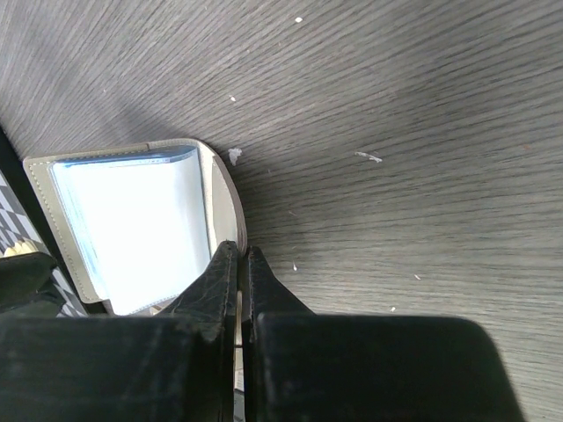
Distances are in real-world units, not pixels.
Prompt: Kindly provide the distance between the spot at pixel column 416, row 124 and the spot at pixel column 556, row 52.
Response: 3.7 cm.

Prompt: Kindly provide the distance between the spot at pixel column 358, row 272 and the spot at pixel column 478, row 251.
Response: 5.0 cm.

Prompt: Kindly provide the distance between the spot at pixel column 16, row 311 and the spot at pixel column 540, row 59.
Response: 22.0 cm.

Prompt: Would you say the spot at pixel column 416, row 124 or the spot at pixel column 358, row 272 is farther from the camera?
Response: The spot at pixel column 358, row 272.

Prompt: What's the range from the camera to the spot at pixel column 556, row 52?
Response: 9.4 cm.

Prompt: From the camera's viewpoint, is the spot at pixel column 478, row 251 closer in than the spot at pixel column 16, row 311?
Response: Yes.

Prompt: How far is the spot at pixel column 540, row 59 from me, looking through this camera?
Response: 9.6 cm.

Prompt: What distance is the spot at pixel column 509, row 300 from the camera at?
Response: 13.3 cm.

